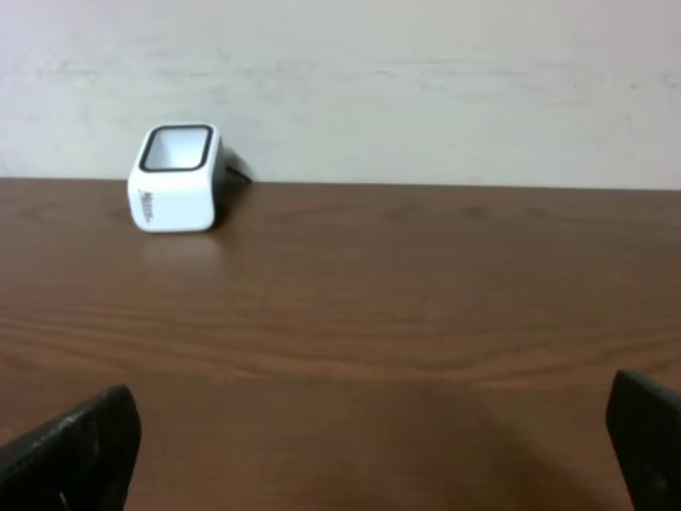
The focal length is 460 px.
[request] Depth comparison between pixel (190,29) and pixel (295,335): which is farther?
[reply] pixel (190,29)
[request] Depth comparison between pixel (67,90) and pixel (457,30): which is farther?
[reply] pixel (67,90)
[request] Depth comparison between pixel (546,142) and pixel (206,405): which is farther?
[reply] pixel (546,142)
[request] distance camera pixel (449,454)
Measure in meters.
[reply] 0.263
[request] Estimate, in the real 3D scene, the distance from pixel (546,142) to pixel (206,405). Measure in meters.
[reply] 0.483
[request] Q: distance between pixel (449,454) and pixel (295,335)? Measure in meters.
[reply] 0.146
